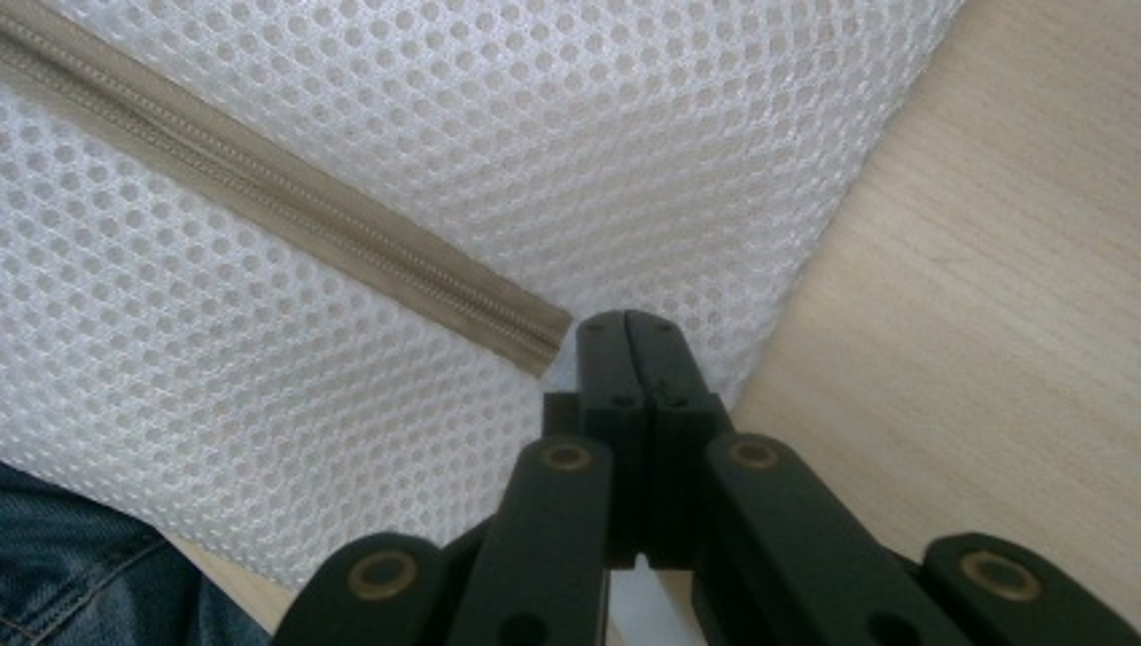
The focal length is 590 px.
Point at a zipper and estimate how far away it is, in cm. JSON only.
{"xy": [270, 189], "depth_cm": 11.1}
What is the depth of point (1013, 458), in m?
0.097
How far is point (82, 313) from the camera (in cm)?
11.1
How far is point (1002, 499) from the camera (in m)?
0.098
